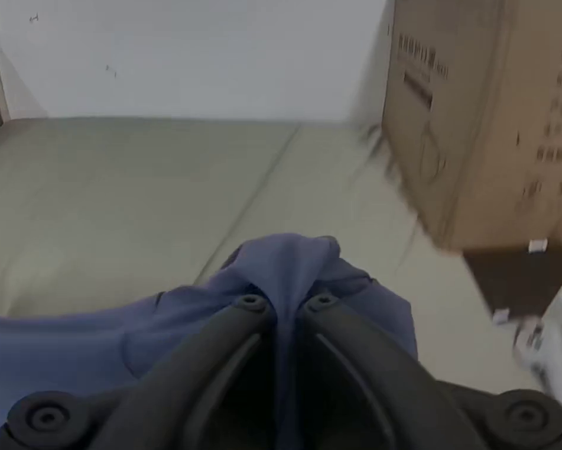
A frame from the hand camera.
<question>The spot at (x=218, y=178) — depth, in centimetres?</question>
<answer>75.2 cm</answer>
<question>Is the spot at (x=136, y=27) nearer than 56 cm to the camera or not? Answer yes or no.</question>
<answer>no</answer>
<question>So how far away from us is the spot at (x=543, y=277) in this picture, in centimetres?</question>
<answer>49.3 cm</answer>
